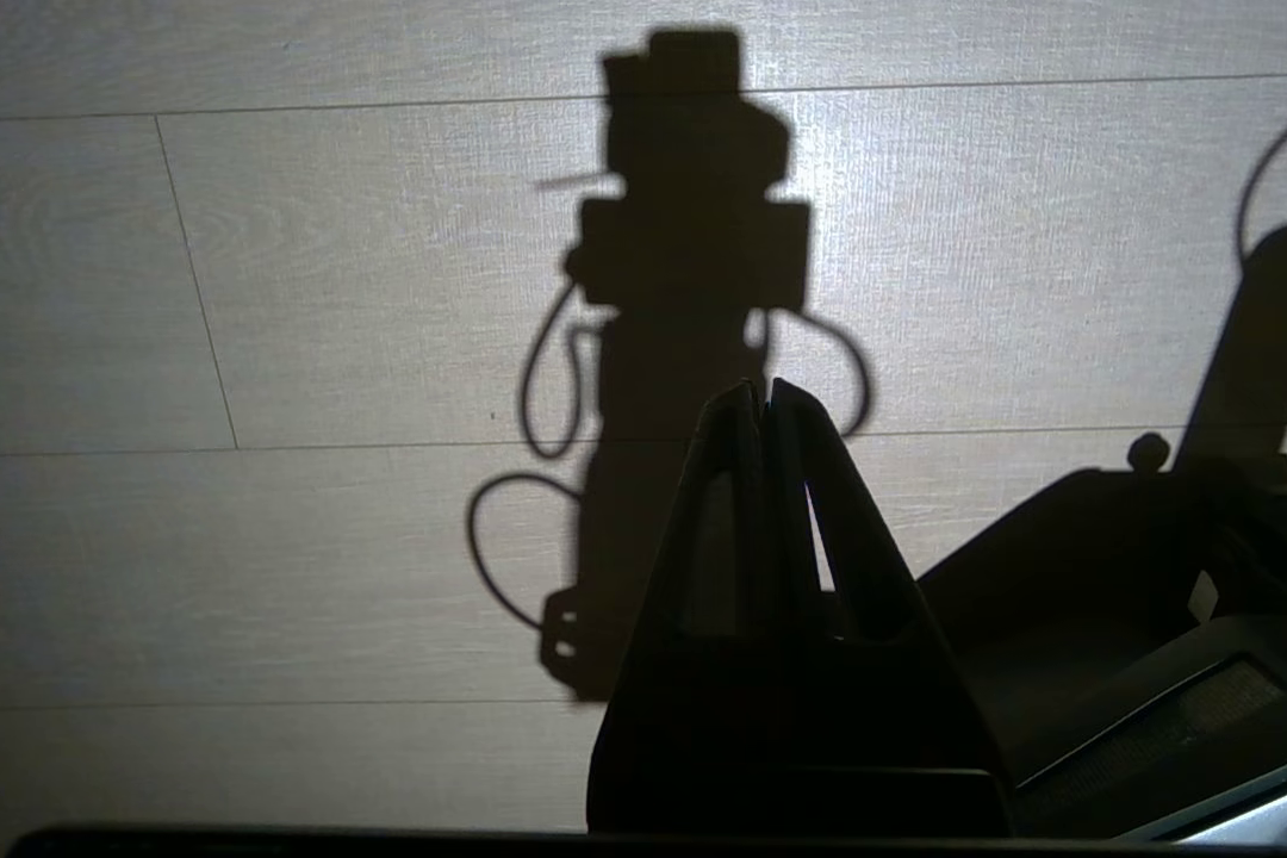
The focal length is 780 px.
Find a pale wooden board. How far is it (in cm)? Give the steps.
Position in the image: (68, 341)
Edge pixels: (72, 120), (80, 449)
Size in the image = sqrt((80 - 72)^2 + (449 - 120)^2) = 329 px
Physical size ≈ 20.0 cm
Distance = focal length * physical size / size in the image = 780 * 20.0 / 329 = 47.4 cm
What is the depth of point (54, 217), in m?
0.443
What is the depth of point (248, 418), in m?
0.482
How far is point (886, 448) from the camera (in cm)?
48.2
